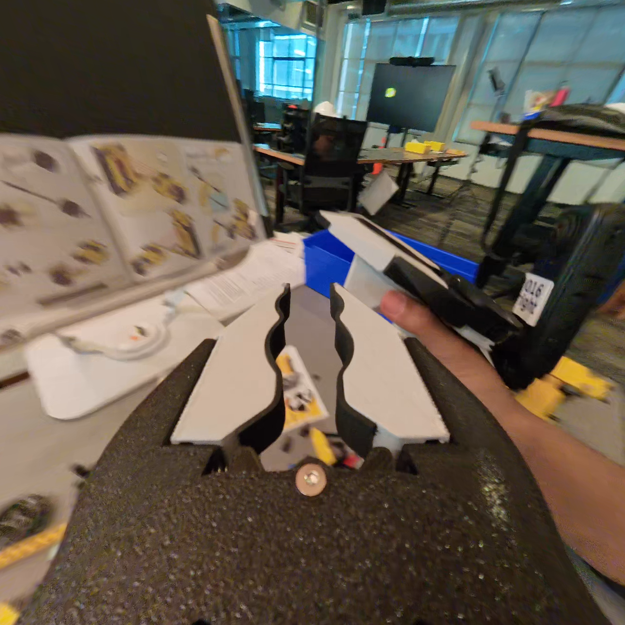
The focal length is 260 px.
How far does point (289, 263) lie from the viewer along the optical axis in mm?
637

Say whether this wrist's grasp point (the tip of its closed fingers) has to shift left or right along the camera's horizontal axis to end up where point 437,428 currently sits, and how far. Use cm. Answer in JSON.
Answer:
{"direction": "right", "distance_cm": 3.1}

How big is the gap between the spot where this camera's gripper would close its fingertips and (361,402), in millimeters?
91

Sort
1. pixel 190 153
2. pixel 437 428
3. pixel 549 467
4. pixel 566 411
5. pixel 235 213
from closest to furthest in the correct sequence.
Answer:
pixel 437 428, pixel 549 467, pixel 190 153, pixel 235 213, pixel 566 411

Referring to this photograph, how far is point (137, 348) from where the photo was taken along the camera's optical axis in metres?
0.372

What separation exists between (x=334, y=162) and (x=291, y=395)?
2.056 metres

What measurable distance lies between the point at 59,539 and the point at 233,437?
0.289 metres

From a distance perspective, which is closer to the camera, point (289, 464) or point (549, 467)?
point (549, 467)

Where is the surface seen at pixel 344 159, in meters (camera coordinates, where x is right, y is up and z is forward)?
(0.242, 1.163, 2.000)

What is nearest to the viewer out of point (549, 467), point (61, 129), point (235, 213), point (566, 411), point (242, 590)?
point (242, 590)

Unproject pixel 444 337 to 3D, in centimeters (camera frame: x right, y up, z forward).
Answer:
(9.3, -1.7, 18.5)

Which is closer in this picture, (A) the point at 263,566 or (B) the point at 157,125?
(A) the point at 263,566

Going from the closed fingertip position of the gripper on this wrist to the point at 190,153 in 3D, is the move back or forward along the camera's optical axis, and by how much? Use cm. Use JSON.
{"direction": "forward", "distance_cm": 14.8}

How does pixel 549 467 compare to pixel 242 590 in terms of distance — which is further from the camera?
pixel 549 467

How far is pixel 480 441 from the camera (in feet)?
0.206

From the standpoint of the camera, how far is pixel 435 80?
4.736 m

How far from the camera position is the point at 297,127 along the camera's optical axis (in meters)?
2.199

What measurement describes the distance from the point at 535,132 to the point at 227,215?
4.912ft

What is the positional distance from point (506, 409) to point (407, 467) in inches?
6.52

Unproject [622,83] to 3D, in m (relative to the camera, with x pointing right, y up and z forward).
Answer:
(5.132, 3.789, 4.345)

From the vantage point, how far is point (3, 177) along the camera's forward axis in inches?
7.56

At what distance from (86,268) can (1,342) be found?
3.09 inches

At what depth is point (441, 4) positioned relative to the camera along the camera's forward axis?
479.9 cm

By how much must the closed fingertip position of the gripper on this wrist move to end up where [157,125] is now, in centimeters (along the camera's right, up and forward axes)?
(-16.1, 18.0, 12.0)

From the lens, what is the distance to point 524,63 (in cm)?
493.5

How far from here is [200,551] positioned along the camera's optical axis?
43mm

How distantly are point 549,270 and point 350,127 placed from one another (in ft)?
6.825
